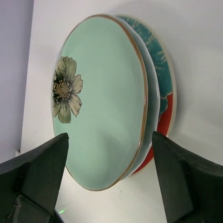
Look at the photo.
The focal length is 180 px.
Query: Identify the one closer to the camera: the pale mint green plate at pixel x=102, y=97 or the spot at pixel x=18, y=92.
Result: The pale mint green plate at pixel x=102, y=97.
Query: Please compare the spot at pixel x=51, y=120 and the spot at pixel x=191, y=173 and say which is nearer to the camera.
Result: The spot at pixel x=191, y=173.
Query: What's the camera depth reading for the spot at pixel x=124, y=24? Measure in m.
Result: About 0.162 m.
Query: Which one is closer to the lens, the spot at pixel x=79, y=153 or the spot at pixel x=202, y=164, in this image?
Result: The spot at pixel x=202, y=164.
